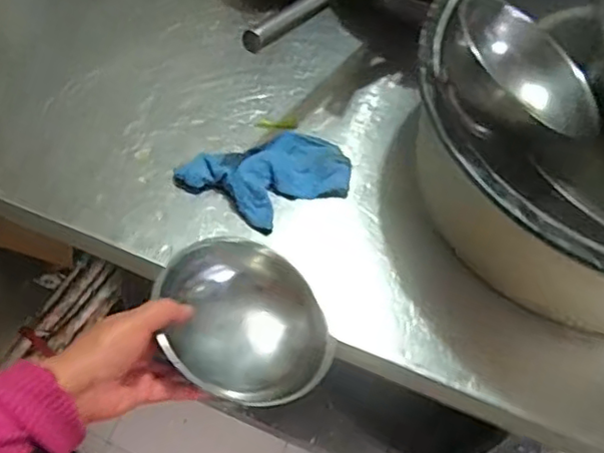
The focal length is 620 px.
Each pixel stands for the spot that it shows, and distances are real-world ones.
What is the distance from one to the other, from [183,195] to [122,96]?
0.652 feet

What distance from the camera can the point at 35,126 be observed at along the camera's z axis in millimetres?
817

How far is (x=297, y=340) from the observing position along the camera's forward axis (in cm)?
58.5

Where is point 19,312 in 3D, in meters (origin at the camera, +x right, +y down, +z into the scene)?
(-0.617, 0.187, 1.259)

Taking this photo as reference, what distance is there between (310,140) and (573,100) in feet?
0.95

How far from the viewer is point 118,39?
91.6 centimetres

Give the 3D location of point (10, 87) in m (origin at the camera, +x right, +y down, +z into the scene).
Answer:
(-0.430, -0.204, 0.852)

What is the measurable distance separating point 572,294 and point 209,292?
431 millimetres

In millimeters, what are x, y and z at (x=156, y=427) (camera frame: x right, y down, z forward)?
(-337, 459, 1371)

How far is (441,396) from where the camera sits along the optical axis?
87.2cm

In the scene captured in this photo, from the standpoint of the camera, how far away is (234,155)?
0.78 m

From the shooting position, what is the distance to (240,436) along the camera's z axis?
138.5 cm

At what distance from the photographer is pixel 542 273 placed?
785mm

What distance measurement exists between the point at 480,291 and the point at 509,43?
316 mm

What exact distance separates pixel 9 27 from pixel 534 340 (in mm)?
873

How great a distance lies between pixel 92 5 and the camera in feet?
3.14

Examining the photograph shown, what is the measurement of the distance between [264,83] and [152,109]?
16.0 centimetres

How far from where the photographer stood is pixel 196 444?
4.528ft
